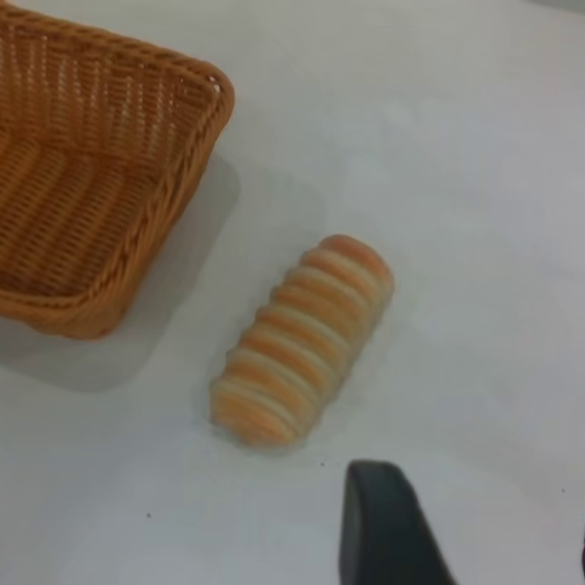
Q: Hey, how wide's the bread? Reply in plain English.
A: 6.3 cm
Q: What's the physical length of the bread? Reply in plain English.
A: It measures roughly 14.1 cm.
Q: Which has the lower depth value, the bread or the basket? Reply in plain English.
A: It looks like the bread is nearer.
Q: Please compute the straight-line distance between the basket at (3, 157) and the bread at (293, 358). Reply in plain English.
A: Just about 27.3 cm.
